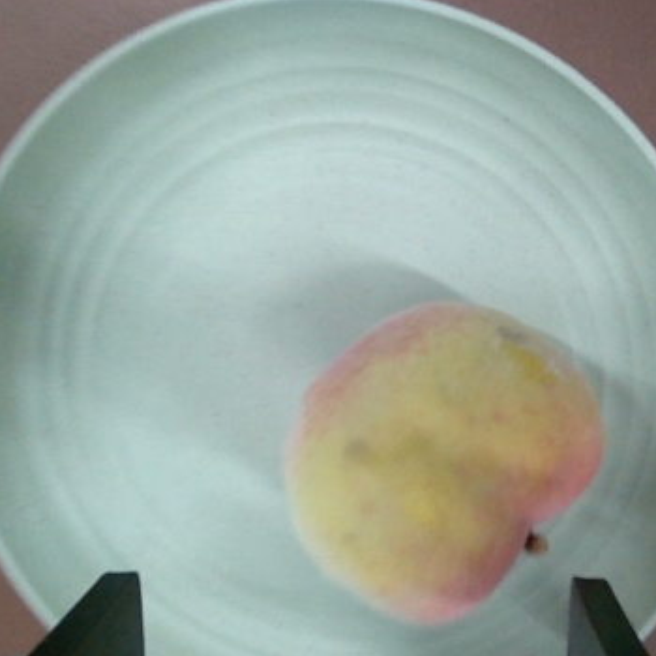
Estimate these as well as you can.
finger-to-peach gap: 1.4 in.
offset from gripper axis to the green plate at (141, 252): 2.8 in left; 3.0 in up.
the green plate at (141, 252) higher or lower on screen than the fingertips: Higher.
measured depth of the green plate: 8.8 in.
